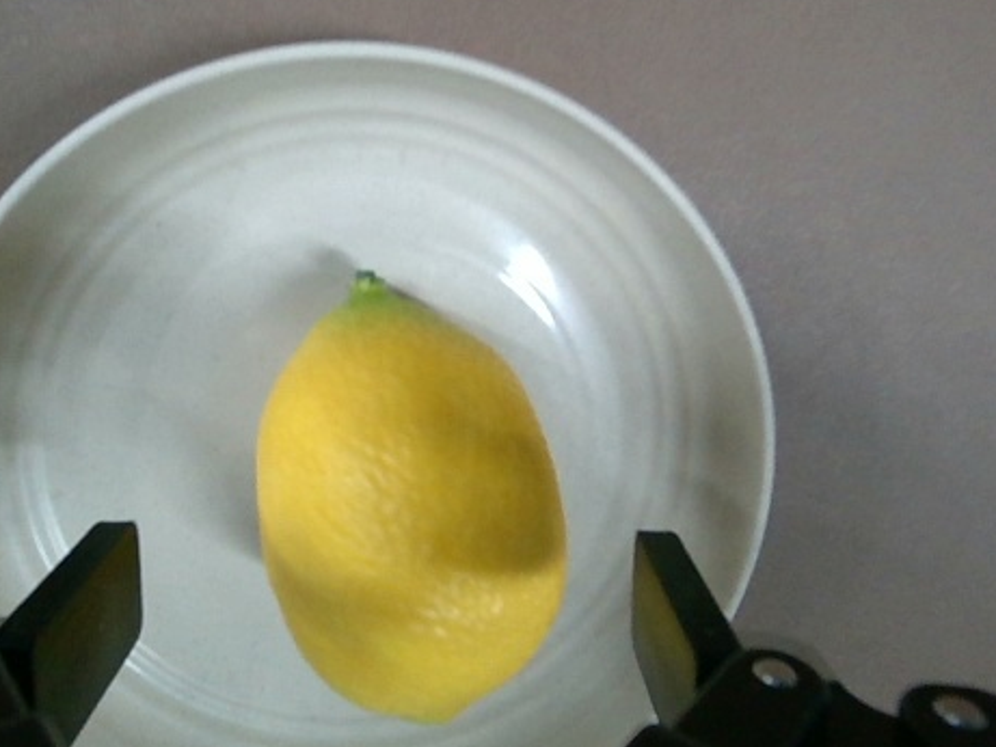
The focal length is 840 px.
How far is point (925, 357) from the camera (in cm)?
22.4
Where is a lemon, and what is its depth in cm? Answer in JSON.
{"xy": [409, 514], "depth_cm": 15.4}
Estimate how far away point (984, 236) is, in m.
0.220
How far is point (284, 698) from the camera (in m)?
0.217
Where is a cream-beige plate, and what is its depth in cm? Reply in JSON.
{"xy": [132, 309], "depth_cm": 19.6}
